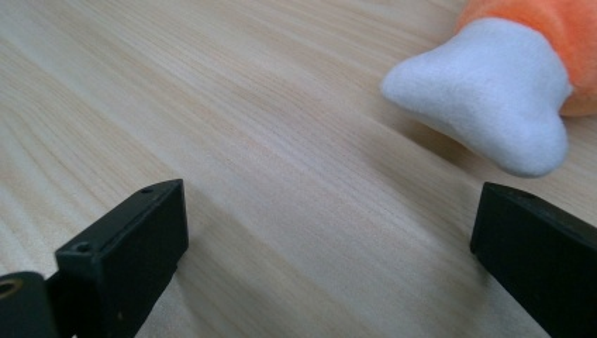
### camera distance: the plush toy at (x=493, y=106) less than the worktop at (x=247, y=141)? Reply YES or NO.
YES

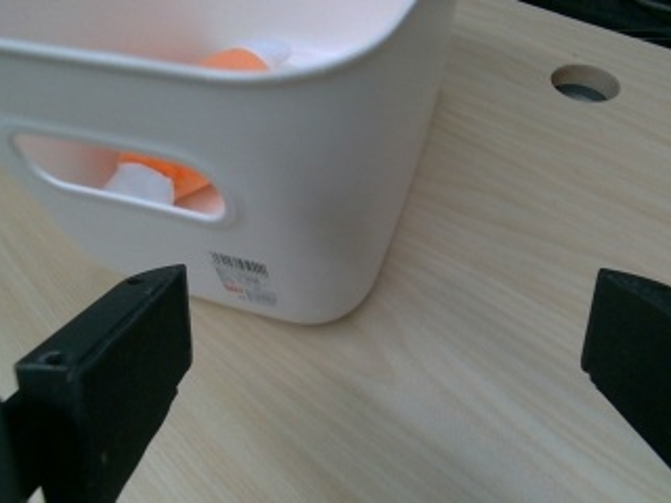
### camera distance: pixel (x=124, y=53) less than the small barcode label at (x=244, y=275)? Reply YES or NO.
NO

